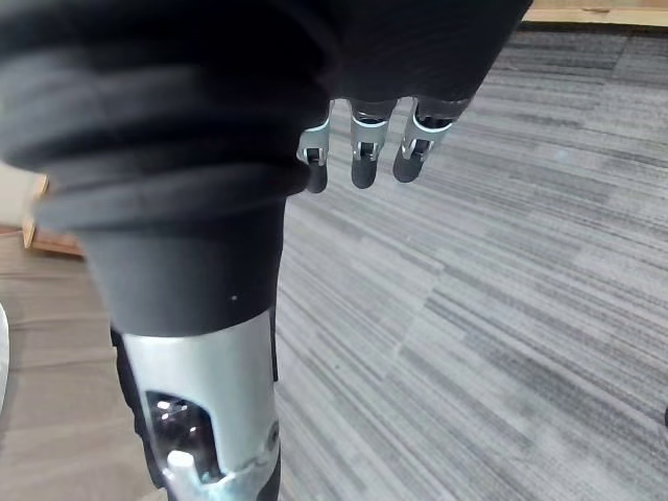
greater camera distance (the spot at (509, 336), the spot at (462, 179)) = spot at (462, 179)
line length the spot at (599, 123) to the spot at (591, 125) (m) = 0.012
distance camera to the spot at (599, 123) (m) = 0.542
the spot at (464, 277) camera depth (m) = 0.656
the spot at (81, 413) depth value (m) = 0.885
depth to the spot at (591, 125) (m) = 0.549
the spot at (421, 66) to the spot at (509, 336) straight line (m) = 0.628
